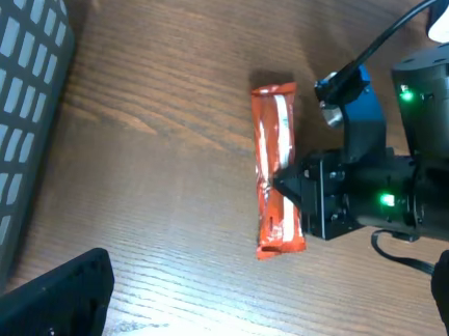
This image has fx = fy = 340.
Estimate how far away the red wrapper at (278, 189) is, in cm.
34.8
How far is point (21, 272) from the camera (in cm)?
32.6
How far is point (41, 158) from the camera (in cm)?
33.9
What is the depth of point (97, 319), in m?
0.093
